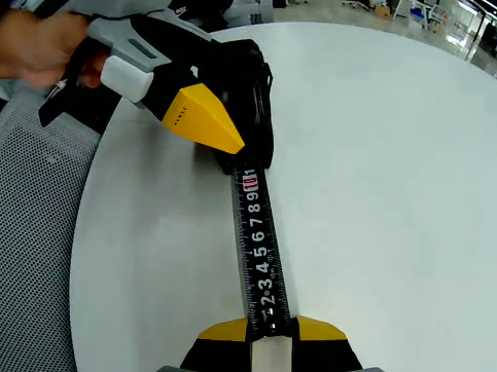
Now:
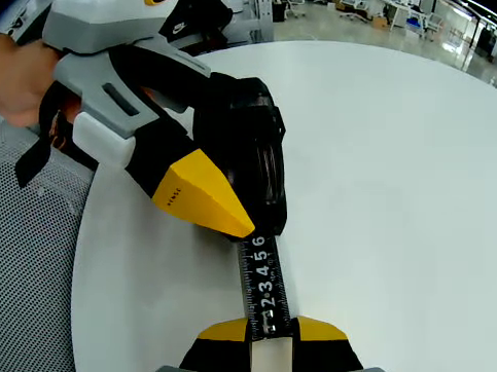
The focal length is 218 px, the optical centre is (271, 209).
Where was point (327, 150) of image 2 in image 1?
[317, 107]
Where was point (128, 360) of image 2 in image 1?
[123, 298]
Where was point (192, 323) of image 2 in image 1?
[189, 251]
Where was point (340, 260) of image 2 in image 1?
[327, 194]
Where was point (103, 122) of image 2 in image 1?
[131, 64]
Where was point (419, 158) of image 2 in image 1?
[403, 119]
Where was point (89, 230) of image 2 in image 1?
[95, 182]
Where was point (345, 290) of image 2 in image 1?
[332, 220]
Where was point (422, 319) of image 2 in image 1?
[409, 256]
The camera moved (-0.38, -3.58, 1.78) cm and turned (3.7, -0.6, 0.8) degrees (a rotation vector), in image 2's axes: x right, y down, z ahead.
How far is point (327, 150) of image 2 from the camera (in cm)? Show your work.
Same point in image 1: (317, 107)
Lens distortion: too large to triangulate
Depth ≈ 17.8 cm
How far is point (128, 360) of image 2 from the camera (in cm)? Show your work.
Same point in image 1: (123, 298)
Lens distortion: too large to triangulate
Depth ≈ 10.9 cm
